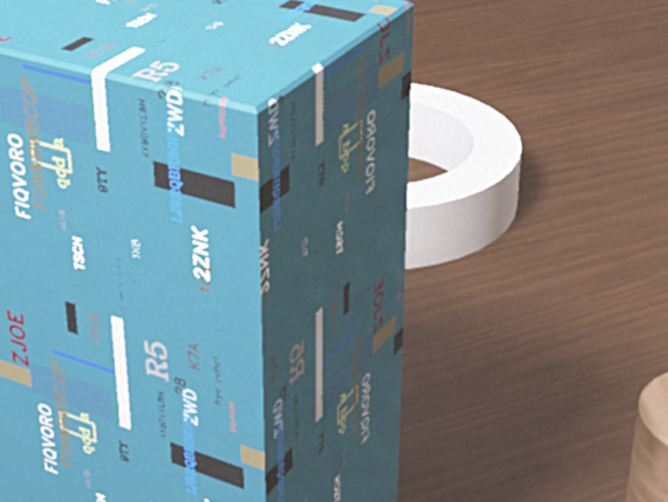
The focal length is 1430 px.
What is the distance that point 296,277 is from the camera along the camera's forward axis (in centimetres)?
26.3

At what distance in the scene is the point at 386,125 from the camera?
282mm

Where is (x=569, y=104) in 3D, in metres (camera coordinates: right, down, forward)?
(0.102, -0.063, 0.617)

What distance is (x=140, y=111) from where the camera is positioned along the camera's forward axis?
24.6 cm

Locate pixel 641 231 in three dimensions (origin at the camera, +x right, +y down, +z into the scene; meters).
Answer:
(0.112, -0.007, 0.520)

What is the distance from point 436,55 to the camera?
665 mm

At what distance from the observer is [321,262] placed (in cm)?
27.1

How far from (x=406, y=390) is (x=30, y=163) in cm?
19.5

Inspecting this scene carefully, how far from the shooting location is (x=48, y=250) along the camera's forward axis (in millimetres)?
273

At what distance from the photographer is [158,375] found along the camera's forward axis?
0.897 ft

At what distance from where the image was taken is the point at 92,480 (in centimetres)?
29.8

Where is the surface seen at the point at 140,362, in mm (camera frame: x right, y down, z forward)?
(-37, 21, 274)

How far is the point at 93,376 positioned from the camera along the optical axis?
0.283 meters
